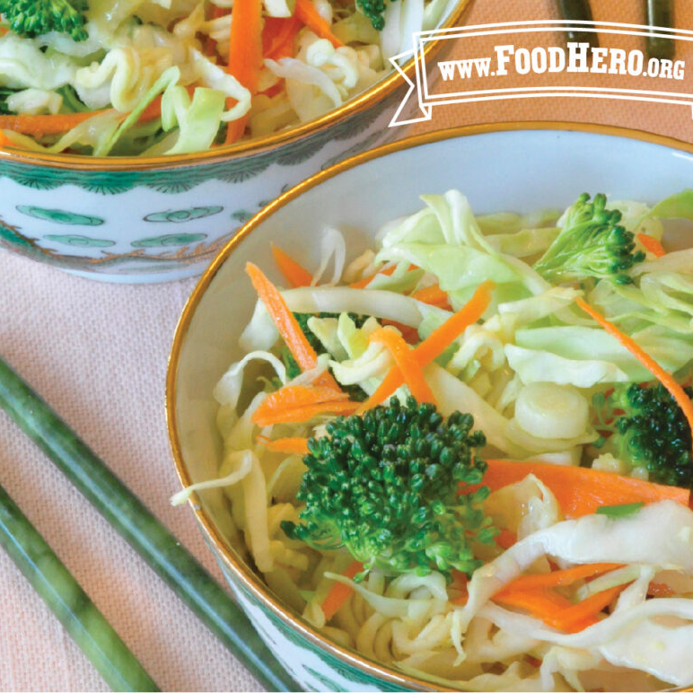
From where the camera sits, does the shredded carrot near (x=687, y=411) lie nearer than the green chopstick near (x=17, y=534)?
Yes
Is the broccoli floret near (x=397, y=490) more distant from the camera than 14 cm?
Yes
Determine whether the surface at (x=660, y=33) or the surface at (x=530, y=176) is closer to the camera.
The surface at (x=530, y=176)
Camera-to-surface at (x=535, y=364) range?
30.5 cm
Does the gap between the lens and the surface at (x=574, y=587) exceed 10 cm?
Yes
